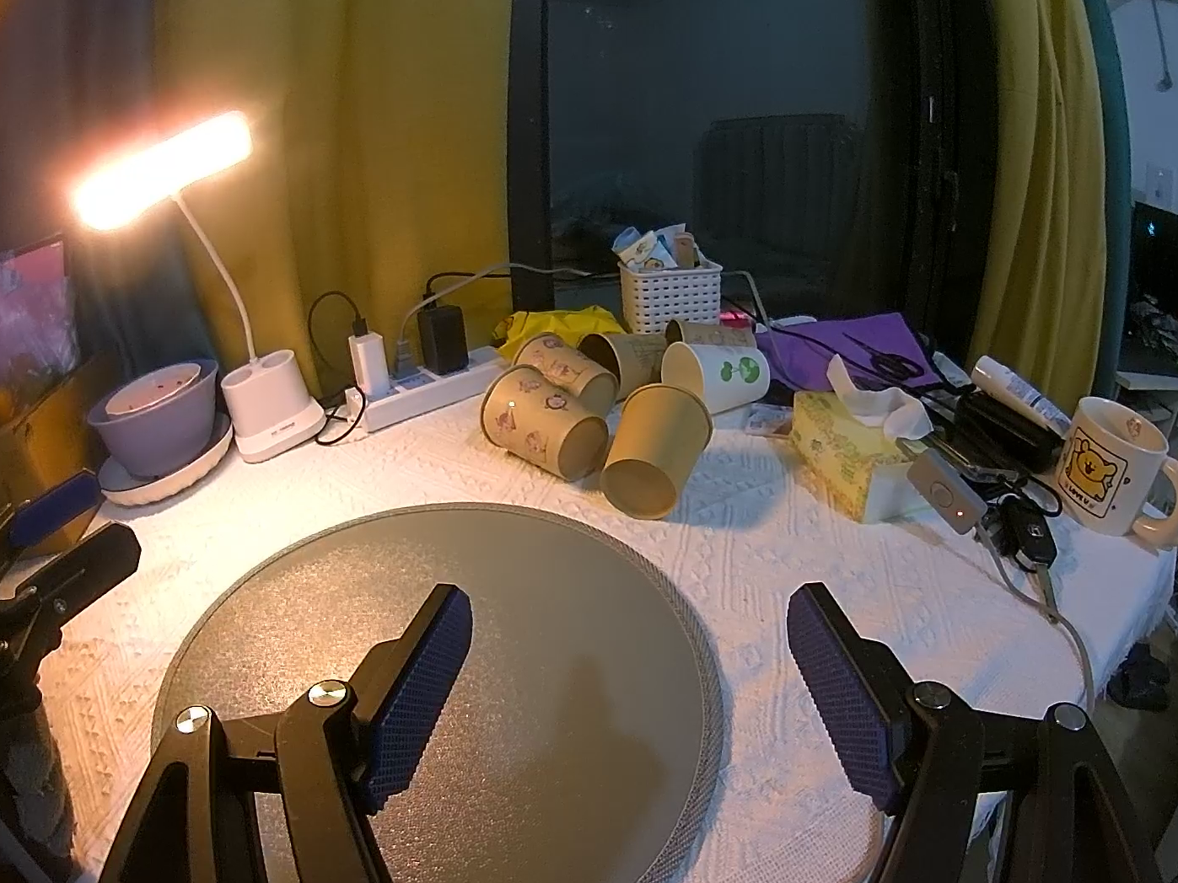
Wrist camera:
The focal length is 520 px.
**I'm about to grab the plain tan cup at (655,447). How wide is it?**
My estimate is 5.7 centimeters.

**Can u tell how long the plain tan cup at (655,447) is**
It comes to about 9.6 centimeters.

**From where this photo was taken, how far away is the tissue box?**
The tissue box sits about 34.9 centimeters away.

**Which one is less deep in the scene, the white basket or the cartoon-printed cup at (544,432)?**
That's the cartoon-printed cup.

